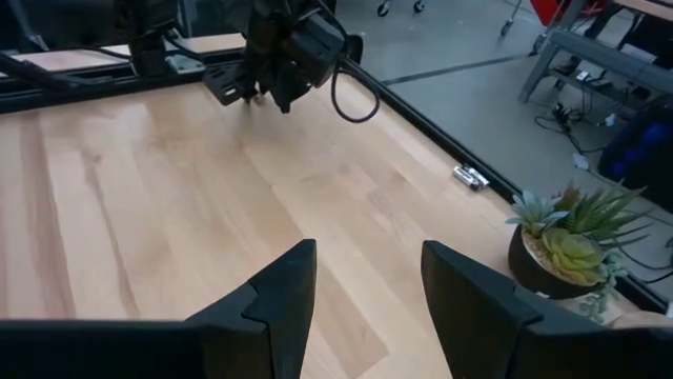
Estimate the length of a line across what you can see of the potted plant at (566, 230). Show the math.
True size ≈ 13.0 cm
Endpoints: (512, 205), (621, 256)
Size in the image = √((621 - 512)² + (256 - 205)²) = 120 px
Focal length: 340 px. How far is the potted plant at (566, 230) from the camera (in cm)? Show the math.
Distance from the camera = focal length × true size / size in the image = 340 × 13.0 / 120 = 36.8 cm
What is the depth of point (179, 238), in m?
0.387
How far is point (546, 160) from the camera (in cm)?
213.3
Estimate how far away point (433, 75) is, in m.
2.796
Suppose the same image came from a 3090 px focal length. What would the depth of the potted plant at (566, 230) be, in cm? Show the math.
Distance from the camera = focal length × true size / size in the image = 3090 × 13.0 / 120 = 334.8 cm
